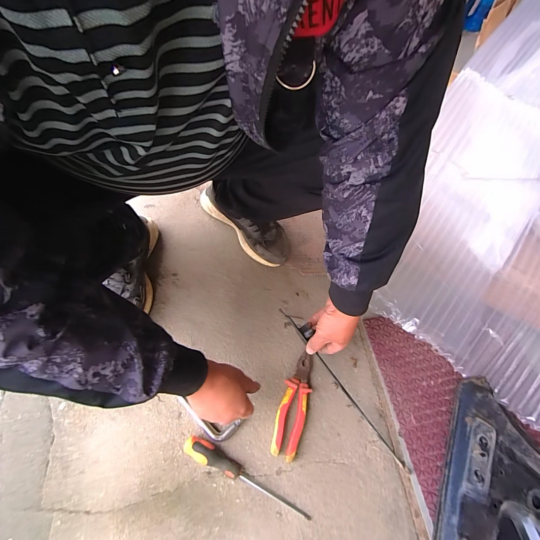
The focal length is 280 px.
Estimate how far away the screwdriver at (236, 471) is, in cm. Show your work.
Opposite edges: (183, 445), (310, 515)
True size across the view: about 26.4 cm
Size in pixels = sqrt((310 - 183)^2 + (515 - 445)^2) = 145 px
Depth = focal length * true size / size in pixels = 280 * 26.4 / 145 = 51.0 cm
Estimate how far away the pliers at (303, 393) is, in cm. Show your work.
Opposite edges: (311, 355), (285, 459)
True size across the view: about 22.2 cm
Size in pixels = sqrt((311 - 285)^2 + (459 - 355)^2) = 107 px
Depth = focal length * true size / size in pixels = 280 * 22.2 / 107 = 58.1 cm
